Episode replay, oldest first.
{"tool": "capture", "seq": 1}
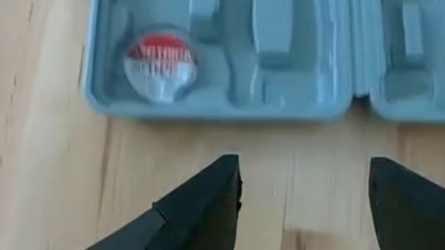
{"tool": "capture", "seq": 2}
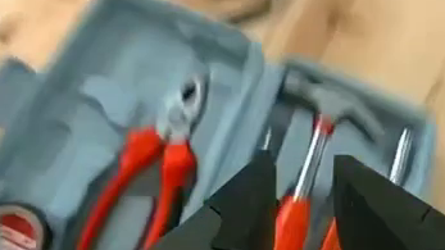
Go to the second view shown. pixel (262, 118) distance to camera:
27.5 cm
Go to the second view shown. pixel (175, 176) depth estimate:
25.4 cm
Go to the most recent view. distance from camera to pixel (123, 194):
25.5 cm
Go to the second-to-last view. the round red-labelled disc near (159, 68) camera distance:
21.1 cm
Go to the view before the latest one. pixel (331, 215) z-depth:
20.5 cm
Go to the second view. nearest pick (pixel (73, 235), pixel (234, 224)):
pixel (234, 224)
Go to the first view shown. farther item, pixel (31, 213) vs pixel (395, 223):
pixel (31, 213)
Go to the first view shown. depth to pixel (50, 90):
21.8 cm
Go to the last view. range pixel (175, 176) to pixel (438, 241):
20.2 cm
